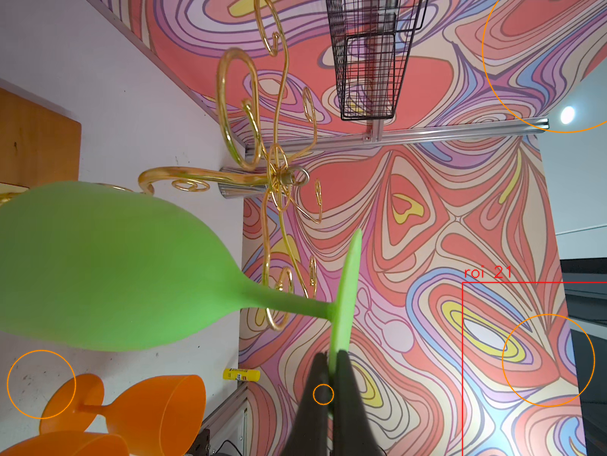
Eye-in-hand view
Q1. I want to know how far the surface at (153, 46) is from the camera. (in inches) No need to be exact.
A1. 21

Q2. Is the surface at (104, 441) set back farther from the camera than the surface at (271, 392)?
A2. nope

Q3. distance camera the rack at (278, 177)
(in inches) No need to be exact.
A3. 9

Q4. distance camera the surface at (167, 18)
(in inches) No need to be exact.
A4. 18

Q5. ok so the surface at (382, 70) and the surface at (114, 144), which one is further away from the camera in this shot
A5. surface at (382, 70)

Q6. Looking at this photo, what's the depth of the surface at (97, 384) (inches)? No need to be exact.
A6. 16

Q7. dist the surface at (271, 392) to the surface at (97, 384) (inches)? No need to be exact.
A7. 21

